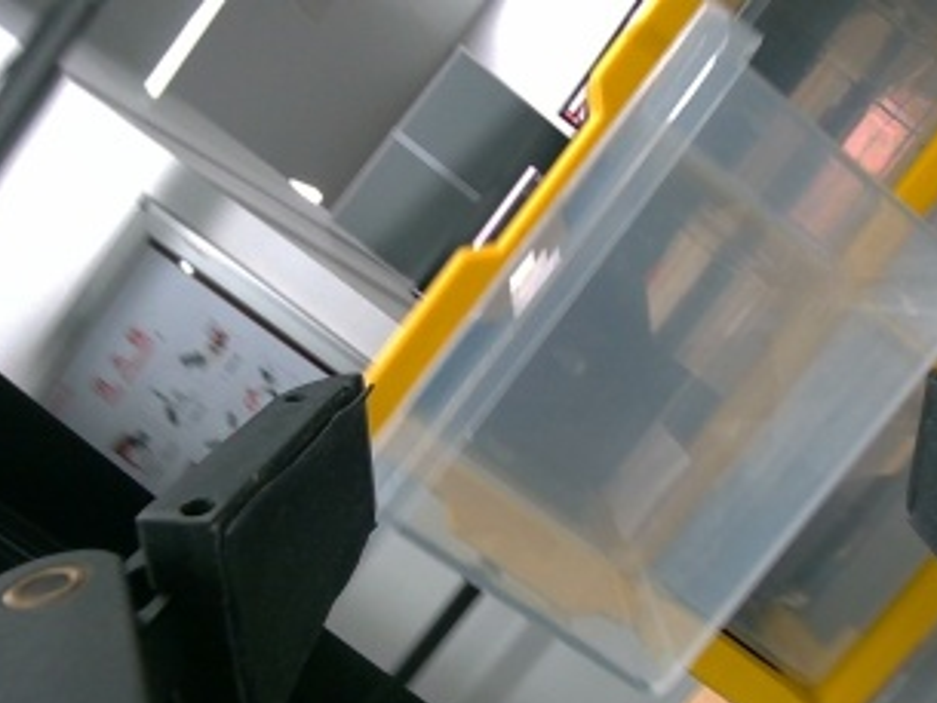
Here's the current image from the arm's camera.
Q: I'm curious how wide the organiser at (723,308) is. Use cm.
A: 7.9 cm
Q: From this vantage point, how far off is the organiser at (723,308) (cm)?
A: 13.6 cm
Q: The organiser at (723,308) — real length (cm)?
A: 11.3 cm
